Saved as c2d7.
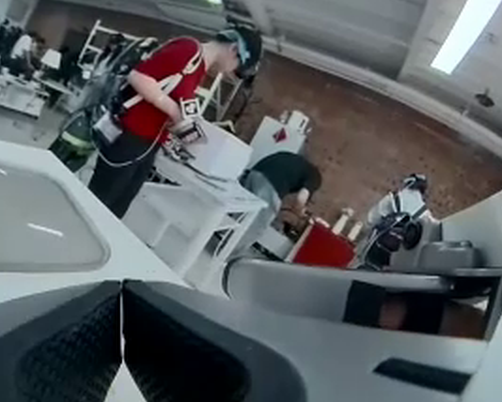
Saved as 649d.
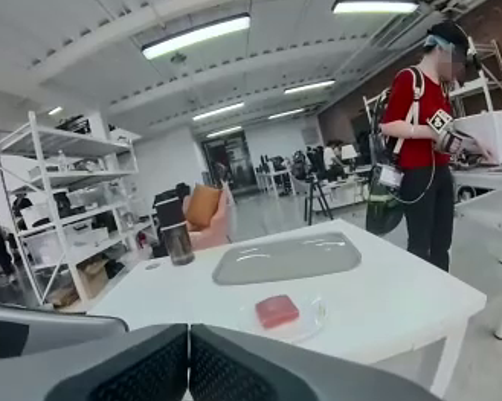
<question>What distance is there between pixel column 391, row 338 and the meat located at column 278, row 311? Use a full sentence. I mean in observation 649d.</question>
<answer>Measured in 3D, the distance from pixel column 391, row 338 to the meat located at column 278, row 311 is 0.17 m.</answer>
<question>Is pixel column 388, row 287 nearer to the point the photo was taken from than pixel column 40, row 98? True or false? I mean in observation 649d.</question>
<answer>True</answer>
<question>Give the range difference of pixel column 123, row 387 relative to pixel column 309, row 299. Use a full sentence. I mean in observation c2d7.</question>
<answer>The extra depth of pixel column 123, row 387 over pixel column 309, row 299 is 0.08 m.</answer>
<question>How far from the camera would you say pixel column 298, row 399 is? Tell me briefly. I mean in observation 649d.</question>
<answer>The scene depth at pixel column 298, row 399 is 0.05 m.</answer>
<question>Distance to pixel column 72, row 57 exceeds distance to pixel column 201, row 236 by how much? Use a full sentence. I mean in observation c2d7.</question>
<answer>The additional distance from the camera to pixel column 72, row 57, beyond pixel column 201, row 236, is 2.17 m.</answer>
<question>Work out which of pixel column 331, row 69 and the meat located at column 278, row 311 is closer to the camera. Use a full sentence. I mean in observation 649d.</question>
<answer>Of pixel column 331, row 69 and the meat located at column 278, row 311, nearest the camera position is the meat located at column 278, row 311.</answer>
